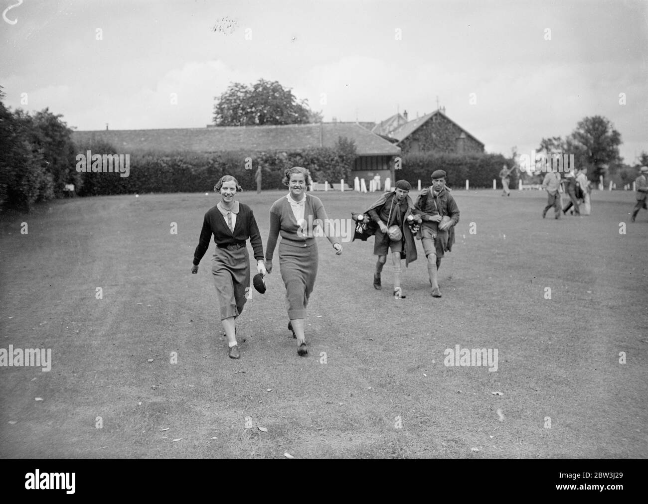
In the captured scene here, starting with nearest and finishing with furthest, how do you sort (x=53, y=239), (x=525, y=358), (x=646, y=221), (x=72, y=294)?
(x=525, y=358)
(x=72, y=294)
(x=53, y=239)
(x=646, y=221)

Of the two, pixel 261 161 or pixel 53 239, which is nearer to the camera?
pixel 53 239

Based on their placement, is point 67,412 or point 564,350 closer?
point 67,412

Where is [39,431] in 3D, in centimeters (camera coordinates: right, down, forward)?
(-231, 146, 490)

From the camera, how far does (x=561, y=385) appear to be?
5.86 m

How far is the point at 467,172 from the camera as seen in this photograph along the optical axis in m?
55.3

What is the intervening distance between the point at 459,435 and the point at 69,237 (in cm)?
1471

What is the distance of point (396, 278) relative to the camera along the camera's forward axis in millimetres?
10102

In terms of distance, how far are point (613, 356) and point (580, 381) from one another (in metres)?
1.01

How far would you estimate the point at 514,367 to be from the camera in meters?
6.41

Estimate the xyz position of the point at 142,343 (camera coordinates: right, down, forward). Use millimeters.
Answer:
(-2211, 1113, 7340)

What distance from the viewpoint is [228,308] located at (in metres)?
6.88

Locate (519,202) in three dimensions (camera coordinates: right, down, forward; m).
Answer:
(10.32, -2.59, 31.80)

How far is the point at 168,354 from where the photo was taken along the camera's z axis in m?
6.91

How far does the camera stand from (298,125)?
2079 inches

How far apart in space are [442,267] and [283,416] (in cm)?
835

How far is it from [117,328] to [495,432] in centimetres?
517

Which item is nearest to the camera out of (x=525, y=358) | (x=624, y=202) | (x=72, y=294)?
(x=525, y=358)

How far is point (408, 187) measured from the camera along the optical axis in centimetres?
1020

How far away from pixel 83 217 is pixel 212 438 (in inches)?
772

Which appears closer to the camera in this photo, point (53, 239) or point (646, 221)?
point (53, 239)

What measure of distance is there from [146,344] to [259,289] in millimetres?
1675

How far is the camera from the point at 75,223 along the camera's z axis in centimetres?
2056
